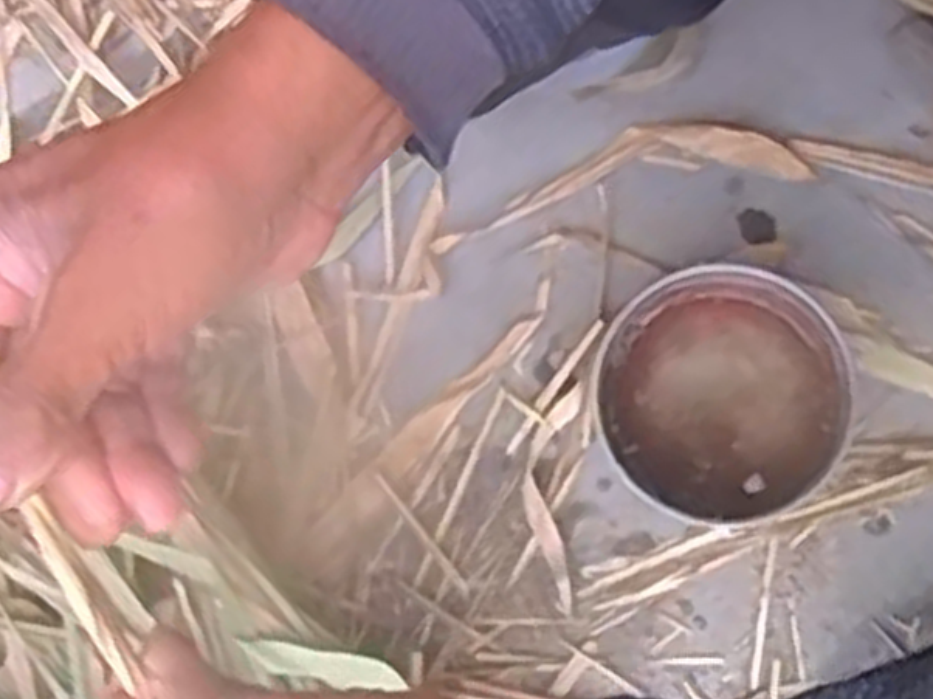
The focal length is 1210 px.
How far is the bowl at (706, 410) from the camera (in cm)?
79.0
